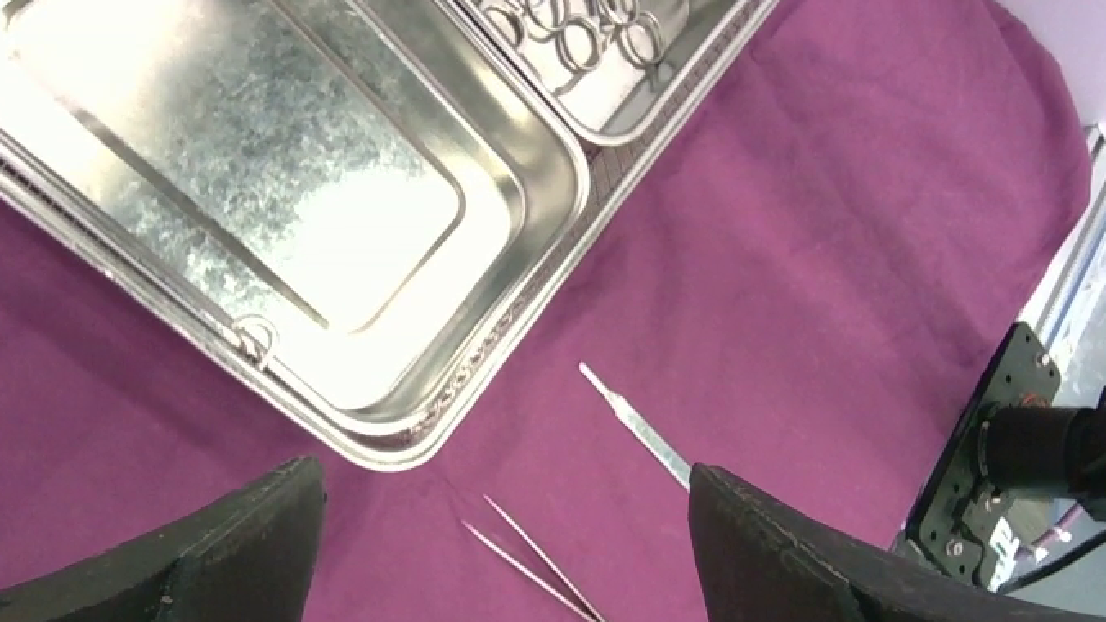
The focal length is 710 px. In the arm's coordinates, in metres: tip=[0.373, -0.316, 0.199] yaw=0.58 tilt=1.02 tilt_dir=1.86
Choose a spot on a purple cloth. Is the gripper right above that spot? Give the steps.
Purple cloth: at (792, 298)
Going straight down, the gripper lands at: (375, 464)
Error right in the picture ≈ 0.272 m
Error up in the picture ≈ 0.097 m
Picture right, in the arm's axes = (cos(yaw), sin(yaw)) = (cos(0.58), sin(0.58)) = (0.836, 0.548)
Picture up, in the arm's axes = (-sin(yaw), cos(yaw)) = (-0.548, 0.836)
Move = error right · picture right + error up · picture up = 0.272 · (0.836, 0.548) + 0.097 · (-0.548, 0.836) = (0.174, 0.230) m
Goal = tip + move = (0.373, -0.316) + (0.174, 0.230) = (0.547, -0.086) m
Distance to move = √(0.174² + 0.230²) = 0.288 m
Lined up (within 0.02 m)? 0.288 ≥ 0.02, so no
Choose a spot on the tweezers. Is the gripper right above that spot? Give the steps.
Tweezers: at (579, 606)
Going straight down, the gripper lands at: (375, 464)
Error right in the picture ≈ 0.124 m
Error up in the picture ≈ -0.074 m
Picture right, in the arm's axes = (cos(yaw), sin(yaw)) = (cos(0.58), sin(0.58)) = (0.836, 0.548)
Picture up, in the arm's axes = (-sin(yaw), cos(yaw)) = (-0.548, 0.836)
Move = error right · picture right + error up · picture up = 0.124 · (0.836, 0.548) + (-0.074) · (-0.548, 0.836) = (0.144, 0.006) m
Goal = tip + move = (0.373, -0.316) + (0.144, 0.006) = (0.517, -0.310) m
Distance to move = √(0.144² + 0.006²) = 0.144 m
Lined up (within 0.02 m)? 0.144 ≥ 0.02, so no
